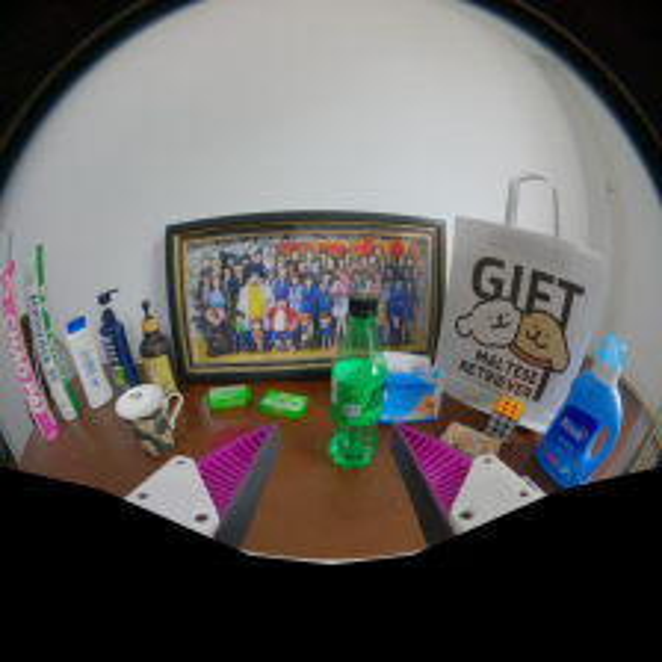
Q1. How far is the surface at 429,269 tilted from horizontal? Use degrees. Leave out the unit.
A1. 81

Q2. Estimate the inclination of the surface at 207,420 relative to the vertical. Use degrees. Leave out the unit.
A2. 90

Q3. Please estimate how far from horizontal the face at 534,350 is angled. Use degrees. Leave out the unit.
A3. 85

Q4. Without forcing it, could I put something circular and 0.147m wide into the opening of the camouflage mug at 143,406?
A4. no

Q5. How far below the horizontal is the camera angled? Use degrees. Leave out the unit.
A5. 22

